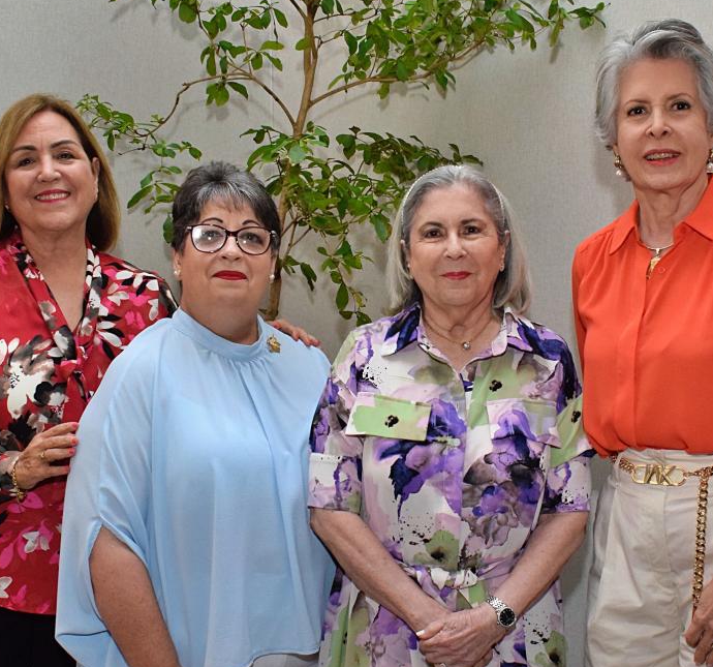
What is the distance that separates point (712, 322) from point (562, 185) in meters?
1.29

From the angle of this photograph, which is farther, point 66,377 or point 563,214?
point 563,214

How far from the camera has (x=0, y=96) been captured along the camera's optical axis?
2.66 meters

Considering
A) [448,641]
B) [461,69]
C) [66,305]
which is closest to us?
[448,641]

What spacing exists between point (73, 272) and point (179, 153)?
105 cm

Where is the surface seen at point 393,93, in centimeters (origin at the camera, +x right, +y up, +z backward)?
(12, 81, -337)

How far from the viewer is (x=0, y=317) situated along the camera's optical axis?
1926 millimetres

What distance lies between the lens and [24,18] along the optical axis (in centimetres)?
268

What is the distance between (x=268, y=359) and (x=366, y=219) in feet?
2.59

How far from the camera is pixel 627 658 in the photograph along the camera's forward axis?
1.66 meters

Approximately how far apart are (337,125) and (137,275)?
1472 mm

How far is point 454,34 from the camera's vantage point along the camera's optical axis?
264 centimetres

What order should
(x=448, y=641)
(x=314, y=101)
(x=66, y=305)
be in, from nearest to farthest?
(x=448, y=641) → (x=66, y=305) → (x=314, y=101)

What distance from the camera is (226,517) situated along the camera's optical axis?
66.7 inches

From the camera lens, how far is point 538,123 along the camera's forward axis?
9.49ft

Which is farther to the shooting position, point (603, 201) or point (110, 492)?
point (603, 201)

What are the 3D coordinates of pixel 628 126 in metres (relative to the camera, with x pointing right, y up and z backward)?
(0.47, 0.35, -1.70)

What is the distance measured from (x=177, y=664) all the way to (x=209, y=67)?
1.54m

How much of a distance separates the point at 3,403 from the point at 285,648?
71cm

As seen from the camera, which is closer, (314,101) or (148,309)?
(148,309)

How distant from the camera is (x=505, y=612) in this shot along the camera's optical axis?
5.50 ft

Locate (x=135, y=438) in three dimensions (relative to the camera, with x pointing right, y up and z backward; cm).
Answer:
(-38, -18, -169)

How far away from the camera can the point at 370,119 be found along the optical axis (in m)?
3.41
